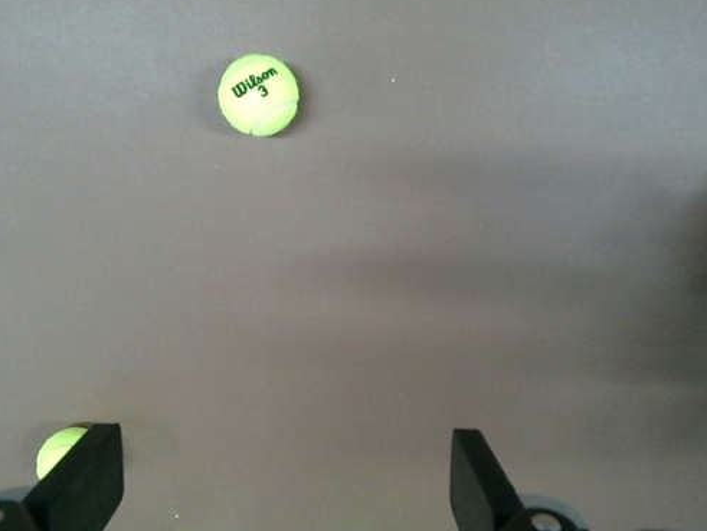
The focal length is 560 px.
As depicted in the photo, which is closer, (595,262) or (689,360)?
(595,262)

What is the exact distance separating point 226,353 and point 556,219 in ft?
1.19

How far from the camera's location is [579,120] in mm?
537

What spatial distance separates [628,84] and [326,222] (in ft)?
1.03

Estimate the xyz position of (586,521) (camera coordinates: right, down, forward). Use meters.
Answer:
(0.272, 0.300, 0.674)

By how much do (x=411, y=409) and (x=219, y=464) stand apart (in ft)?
0.72

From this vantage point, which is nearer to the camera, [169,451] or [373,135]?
[373,135]

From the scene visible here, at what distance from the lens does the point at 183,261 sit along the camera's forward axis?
0.55m

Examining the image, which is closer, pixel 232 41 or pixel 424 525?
pixel 232 41

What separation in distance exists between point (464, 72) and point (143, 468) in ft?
1.75

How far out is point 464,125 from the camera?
530 millimetres

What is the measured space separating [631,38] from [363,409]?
44.9 cm

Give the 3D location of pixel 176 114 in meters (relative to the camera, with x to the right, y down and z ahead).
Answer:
(-0.165, -0.141, 0.507)

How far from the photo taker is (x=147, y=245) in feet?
1.77

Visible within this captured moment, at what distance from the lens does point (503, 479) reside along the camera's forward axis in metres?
0.13

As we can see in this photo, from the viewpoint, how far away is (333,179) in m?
0.54

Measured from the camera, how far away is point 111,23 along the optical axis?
0.48 m

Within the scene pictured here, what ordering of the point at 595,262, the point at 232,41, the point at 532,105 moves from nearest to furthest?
the point at 232,41
the point at 532,105
the point at 595,262

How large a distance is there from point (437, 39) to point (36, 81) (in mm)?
368

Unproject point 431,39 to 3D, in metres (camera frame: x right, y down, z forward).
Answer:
(0.070, -0.206, 0.505)

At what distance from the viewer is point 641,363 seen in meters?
0.62

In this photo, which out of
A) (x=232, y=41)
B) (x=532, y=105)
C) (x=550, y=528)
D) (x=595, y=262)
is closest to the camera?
(x=550, y=528)

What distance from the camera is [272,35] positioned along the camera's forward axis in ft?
1.62
